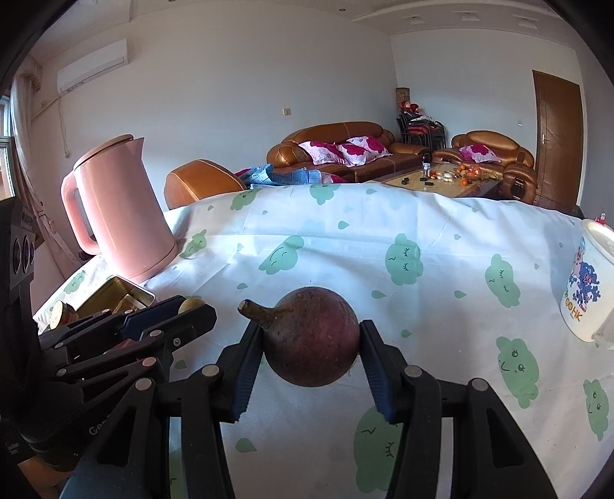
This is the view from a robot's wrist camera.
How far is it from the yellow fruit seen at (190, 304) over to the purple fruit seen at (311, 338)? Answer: My estimate is 0.10 m.
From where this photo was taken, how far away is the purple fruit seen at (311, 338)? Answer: Close to 0.09 m.
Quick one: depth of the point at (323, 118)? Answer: Roughly 2.75 m.
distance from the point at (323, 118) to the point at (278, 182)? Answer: My estimate is 2.07 m.
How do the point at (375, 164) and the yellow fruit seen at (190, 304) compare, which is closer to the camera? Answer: Going with the yellow fruit seen at (190, 304).
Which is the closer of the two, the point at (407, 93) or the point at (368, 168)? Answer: The point at (368, 168) is closer.
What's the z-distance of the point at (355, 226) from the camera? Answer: It's about 0.29 m away.
